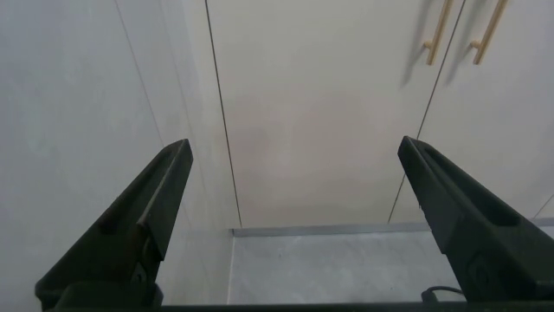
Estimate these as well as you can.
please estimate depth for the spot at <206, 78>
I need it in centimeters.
47.2 centimeters

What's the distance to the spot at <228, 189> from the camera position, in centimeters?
63.7 centimeters

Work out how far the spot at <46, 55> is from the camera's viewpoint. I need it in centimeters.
15.5 centimeters

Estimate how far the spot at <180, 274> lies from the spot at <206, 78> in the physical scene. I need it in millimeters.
304 millimeters

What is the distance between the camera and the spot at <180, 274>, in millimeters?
363 millimeters

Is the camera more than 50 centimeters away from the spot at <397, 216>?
yes

